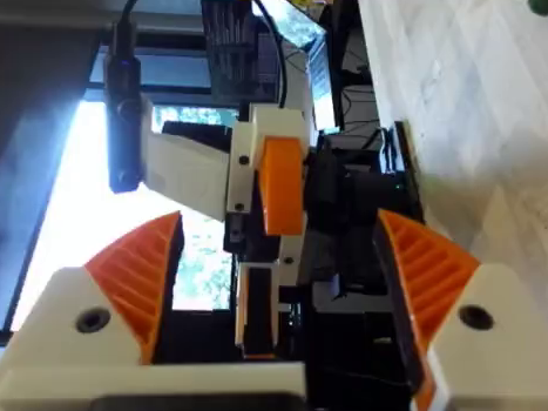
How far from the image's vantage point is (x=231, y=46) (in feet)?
6.71

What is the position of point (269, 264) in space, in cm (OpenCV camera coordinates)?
(-0.4, 5.1, 36.7)

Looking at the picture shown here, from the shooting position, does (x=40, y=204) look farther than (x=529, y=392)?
Yes

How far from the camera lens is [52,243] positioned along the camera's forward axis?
2.53 metres

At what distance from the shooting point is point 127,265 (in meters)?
0.14

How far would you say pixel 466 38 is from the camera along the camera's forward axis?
371mm

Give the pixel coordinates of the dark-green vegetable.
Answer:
[543, 4]

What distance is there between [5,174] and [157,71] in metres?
1.41

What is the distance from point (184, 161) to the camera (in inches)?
14.58

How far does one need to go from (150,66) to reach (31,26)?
0.96 metres

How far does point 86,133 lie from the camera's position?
115.55 inches

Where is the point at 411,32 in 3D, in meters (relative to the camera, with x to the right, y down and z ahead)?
(0.164, -0.207, 0.510)

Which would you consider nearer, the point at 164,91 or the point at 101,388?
the point at 101,388

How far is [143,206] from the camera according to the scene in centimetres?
272.6

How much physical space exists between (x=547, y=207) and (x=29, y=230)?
9.256ft

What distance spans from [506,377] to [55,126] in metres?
3.30

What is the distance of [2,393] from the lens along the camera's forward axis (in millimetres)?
92

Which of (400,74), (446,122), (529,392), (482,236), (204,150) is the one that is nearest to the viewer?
(529,392)
